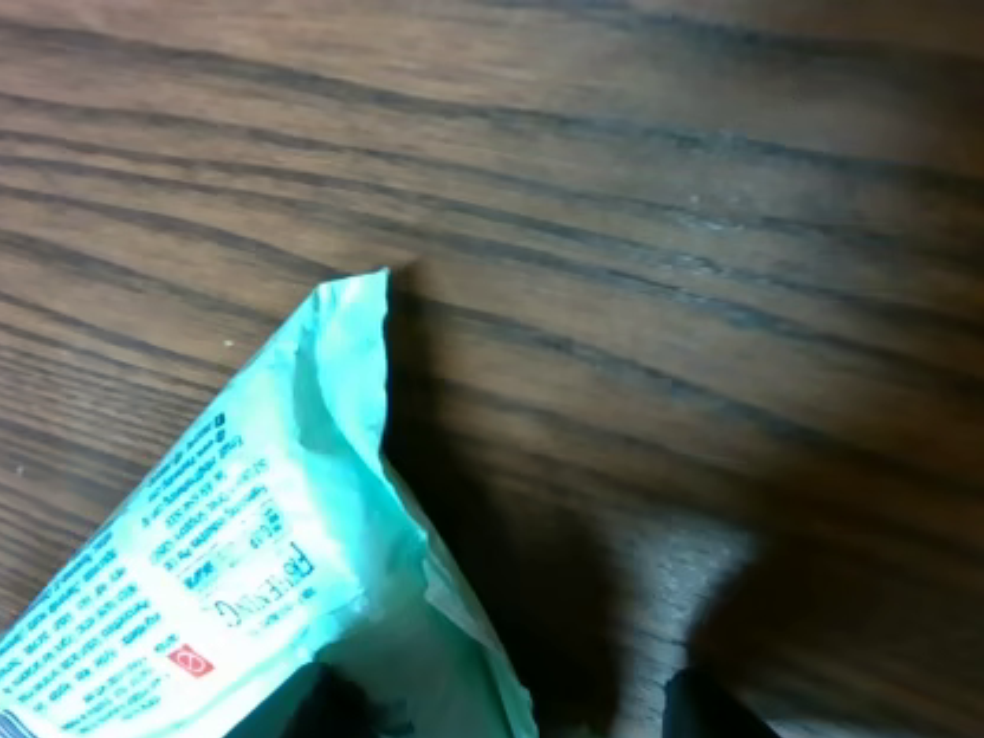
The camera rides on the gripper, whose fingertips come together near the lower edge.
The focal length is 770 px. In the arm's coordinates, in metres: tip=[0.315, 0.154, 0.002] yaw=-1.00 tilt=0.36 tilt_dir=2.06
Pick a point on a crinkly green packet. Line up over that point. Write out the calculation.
Crinkly green packet: pixel (266, 566)
Where the gripper would land: (511, 703)
Error right in the picture ≈ -0.030 m
Error up in the picture ≈ 0.017 m
Picture right, in the arm's axes = (cos(yaw), sin(yaw)) = (cos(-1.00), sin(-1.00)) = (0.540, -0.841)
Picture up, in the arm's axes = (-sin(yaw), cos(yaw)) = (0.841, 0.540)
Move = error right × picture right + error up × picture up = -0.030 × (0.540, -0.841) + 0.017 × (0.841, 0.540) = (-0.002, 0.034) m
New position = tip + move = (0.315, 0.154) + (-0.002, 0.034) = (0.313, 0.188) m
Distance to move = √((-0.002)² + 0.034²) = 0.034 m
Already lined up (within 0.02 m)? 0.034 ≥ 0.02, so no
